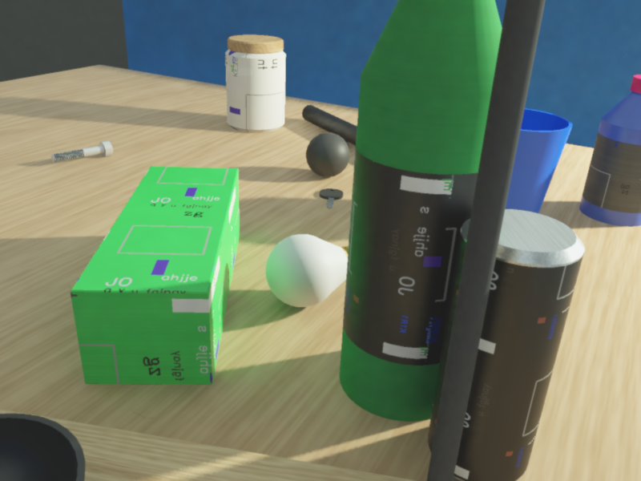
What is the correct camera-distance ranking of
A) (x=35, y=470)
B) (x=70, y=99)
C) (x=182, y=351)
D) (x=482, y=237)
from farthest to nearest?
(x=70, y=99) → (x=182, y=351) → (x=35, y=470) → (x=482, y=237)

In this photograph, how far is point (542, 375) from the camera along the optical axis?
0.275 metres

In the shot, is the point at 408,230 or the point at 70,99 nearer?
the point at 408,230

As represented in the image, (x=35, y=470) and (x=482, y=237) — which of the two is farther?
(x=35, y=470)

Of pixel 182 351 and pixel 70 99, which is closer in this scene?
pixel 182 351

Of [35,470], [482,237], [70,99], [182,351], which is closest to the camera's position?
[482,237]

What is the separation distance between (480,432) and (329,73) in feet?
3.035

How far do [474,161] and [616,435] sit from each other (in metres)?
0.187

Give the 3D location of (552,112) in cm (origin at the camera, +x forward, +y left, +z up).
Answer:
(95.8, -36.9, 20.3)

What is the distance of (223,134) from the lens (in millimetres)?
847

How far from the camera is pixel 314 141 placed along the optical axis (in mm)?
684

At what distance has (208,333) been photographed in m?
0.350

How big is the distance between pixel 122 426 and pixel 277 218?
29.8 cm

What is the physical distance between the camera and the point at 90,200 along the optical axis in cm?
61.6

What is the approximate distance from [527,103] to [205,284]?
0.781 metres

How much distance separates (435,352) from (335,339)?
103mm

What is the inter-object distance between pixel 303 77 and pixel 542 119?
624 millimetres

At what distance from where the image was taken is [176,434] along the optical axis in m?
0.330

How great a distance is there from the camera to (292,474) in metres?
0.293

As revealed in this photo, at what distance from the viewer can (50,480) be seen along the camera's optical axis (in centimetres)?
26.7

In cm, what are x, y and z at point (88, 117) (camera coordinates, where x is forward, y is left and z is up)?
(89.5, 34.4, 18.3)

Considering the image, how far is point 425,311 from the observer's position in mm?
314

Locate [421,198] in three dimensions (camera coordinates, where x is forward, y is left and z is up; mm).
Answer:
(287, -48, 20)
